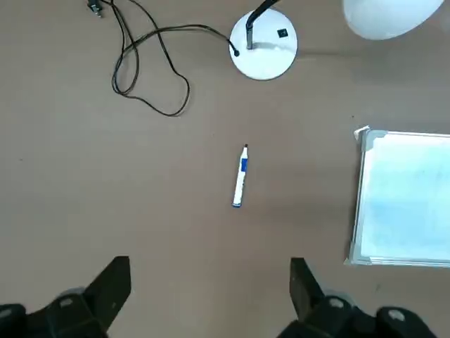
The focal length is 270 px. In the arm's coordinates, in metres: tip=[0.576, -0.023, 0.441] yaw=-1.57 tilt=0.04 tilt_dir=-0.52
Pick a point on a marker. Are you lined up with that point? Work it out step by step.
Marker: at (244, 156)
Spot straight below the gripper: (221, 178)
Error right in the picture ≈ 0.050 m
Error up in the picture ≈ 0.048 m
Picture right, in the arm's axes = (cos(yaw), sin(yaw)) = (cos(-1.57), sin(-1.57)) = (0.001, -1.000)
Picture up, in the arm's axes = (-sin(yaw), cos(yaw)) = (1.000, 0.001)
Move = error right · picture right + error up · picture up = 0.050 · (0.001, -1.000) + 0.048 · (1.000, 0.001) = (0.048, -0.050) m
Target = tip + move = (0.576, -0.023) + (0.048, -0.050) = (0.624, -0.073) m
Distance to move = √(0.048² + (-0.050)²) = 0.069 m
Lined up (within 0.02 m)? 0.069 ≥ 0.02, so no
